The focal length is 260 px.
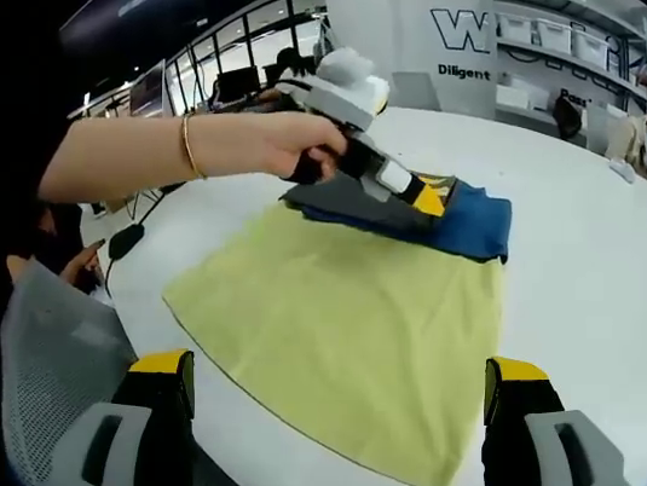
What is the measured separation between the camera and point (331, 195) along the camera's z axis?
39.9 cm

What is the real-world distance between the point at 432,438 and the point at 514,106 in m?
2.080

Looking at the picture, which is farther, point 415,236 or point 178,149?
point 415,236

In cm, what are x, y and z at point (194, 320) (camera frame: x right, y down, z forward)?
(-14.3, 8.5, 24.6)

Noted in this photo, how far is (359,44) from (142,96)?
2201 millimetres

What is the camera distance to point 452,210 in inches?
12.66

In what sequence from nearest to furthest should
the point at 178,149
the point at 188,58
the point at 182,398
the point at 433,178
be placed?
the point at 182,398, the point at 178,149, the point at 433,178, the point at 188,58

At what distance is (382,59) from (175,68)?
5.149m

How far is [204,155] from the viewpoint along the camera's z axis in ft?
0.596

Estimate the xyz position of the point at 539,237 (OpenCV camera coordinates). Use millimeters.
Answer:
(299, -7, 259)

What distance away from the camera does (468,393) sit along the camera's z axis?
0.148 metres

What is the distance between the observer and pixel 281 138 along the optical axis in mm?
196

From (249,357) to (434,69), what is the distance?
2.724 meters

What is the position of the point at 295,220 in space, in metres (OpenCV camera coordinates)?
(-0.040, -0.032, 0.365)

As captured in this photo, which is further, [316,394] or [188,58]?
[188,58]

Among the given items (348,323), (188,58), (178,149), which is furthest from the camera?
(188,58)

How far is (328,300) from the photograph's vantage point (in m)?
0.246

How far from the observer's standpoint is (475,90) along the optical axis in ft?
5.863

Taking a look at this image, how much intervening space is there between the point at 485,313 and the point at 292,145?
0.233 metres

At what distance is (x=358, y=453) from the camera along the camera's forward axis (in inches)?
5.18

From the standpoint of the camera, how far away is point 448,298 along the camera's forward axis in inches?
8.80

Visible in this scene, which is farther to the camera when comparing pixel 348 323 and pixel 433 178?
pixel 433 178

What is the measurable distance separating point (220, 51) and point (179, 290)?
5.132 metres
